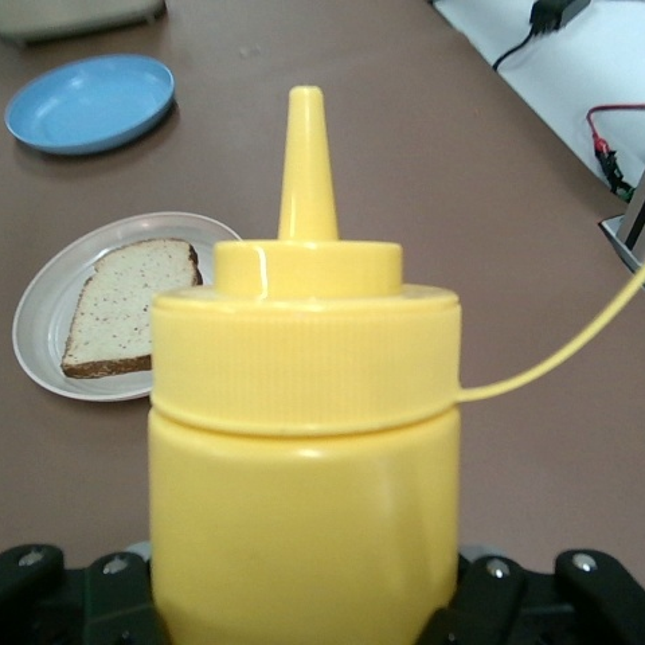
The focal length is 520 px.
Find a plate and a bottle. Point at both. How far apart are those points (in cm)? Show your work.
Plate: at (96, 104), depth ≈ 65.0 cm
Bottle: at (305, 417), depth ≈ 8.0 cm
Difference across the image ≈ 43.7 cm
Depth difference = 65.0 - 8.0 = 57.0 cm
Distance = √(difference across the image² + depth difference²) = √(43.7² + 57.0²) = 71.8 cm
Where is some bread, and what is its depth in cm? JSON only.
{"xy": [108, 343], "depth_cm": 40.9}
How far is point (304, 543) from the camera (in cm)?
8.3
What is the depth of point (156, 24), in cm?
79.4
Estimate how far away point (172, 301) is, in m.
0.086
